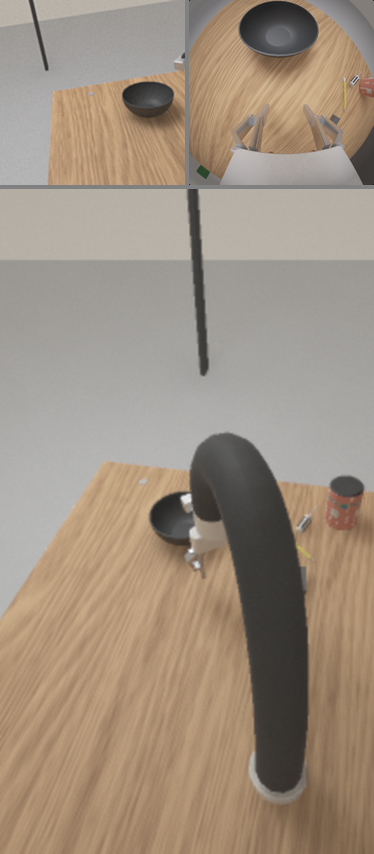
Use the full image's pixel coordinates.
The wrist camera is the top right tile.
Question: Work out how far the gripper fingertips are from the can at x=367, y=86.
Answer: 29.8 cm

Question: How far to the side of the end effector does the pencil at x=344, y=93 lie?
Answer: right: 18.9 cm

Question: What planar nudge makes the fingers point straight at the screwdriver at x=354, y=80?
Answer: right: 22.8 cm, up: 5.9 cm

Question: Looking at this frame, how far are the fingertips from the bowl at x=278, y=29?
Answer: 19.6 cm

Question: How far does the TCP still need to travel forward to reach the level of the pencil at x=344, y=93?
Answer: 5.1 cm

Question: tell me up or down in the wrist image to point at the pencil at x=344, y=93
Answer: up

